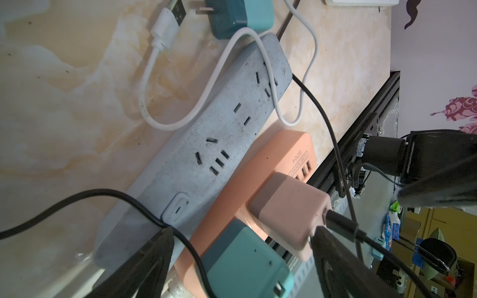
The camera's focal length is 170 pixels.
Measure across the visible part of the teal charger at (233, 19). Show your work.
Physical span ≈ 4.8 cm
Opposite edges: (209, 19), (274, 19)
Span in pixels = 274 - 209 = 65 px
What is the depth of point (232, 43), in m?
0.104
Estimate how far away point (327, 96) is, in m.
0.246
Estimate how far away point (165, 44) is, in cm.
10.4
